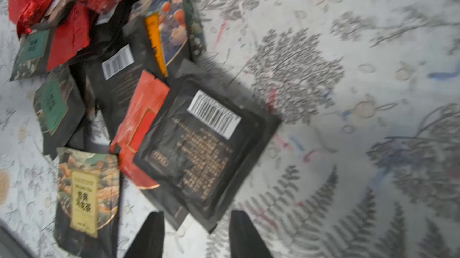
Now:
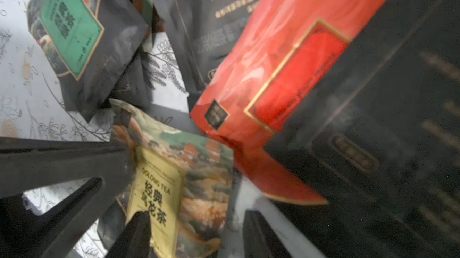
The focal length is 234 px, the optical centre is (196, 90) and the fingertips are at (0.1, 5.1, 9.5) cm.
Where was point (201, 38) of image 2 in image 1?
[113, 113]
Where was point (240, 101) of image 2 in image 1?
[125, 141]
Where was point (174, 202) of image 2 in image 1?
[93, 195]
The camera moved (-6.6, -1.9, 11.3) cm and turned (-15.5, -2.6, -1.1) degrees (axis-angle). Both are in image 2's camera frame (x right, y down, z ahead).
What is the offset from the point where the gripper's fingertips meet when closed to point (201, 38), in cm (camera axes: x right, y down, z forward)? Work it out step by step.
Match in image 1: (113, 113)
Lens distortion: small
Without the rotation = (113, 113) rotated by (15.5, 2.6, 1.1) degrees = (124, 48)
Parallax in x = 124 - 201 = -77 px
Pixels from centre = 124 - 196 = -72 px
Depth = (focal length * move right - pixels from centre * move ahead) / parallax = (234 * (-6.6) - (-72) * 11.3) / (-77) = (-1544.4 - (-813.6)) / (-77) = -730.8 / (-77) = 9.5 cm
Right of the camera = (x - centre x) * depth / focal length = (201 - 196) * 9.5 / 234 = 0.2 cm
Down from the camera = (y - centre y) * depth / focal length = (38 - 90) * 9.5 / 234 = -2.1 cm
Offset = (right, down, depth) - fingertips = (0.2, -2.1, 9.5) - (0.1, 5.1, 9.5) = (0.1, -7.2, 0.0) cm
Between the fingers? no
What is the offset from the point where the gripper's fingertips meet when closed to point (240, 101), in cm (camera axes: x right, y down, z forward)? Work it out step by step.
Match in image 1: (125, 141)
Lens distortion: small
Without the rotation = (125, 141) rotated by (15.5, 2.6, 1.1) degrees = (137, 75)
Parallax in x = 137 - 240 = -103 px
Pixels from centre = 137 - 196 = -59 px
Depth = (focal length * move right - pixels from centre * move ahead) / parallax = (234 * (-6.6) - (-59) * 11.3) / (-103) = (-1544.4 - (-666.7)) / (-103) = -877.7 / (-103) = 8.5 cm
Right of the camera = (x - centre x) * depth / focal length = (240 - 196) * 8.5 / 234 = 1.6 cm
Down from the camera = (y - centre y) * depth / focal length = (101 - 90) * 8.5 / 234 = 0.4 cm
Offset = (right, down, depth) - fingertips = (1.6, 0.4, 8.5) - (0.1, 5.1, 9.5) = (1.5, -4.7, -1.0) cm
Between the fingers? no
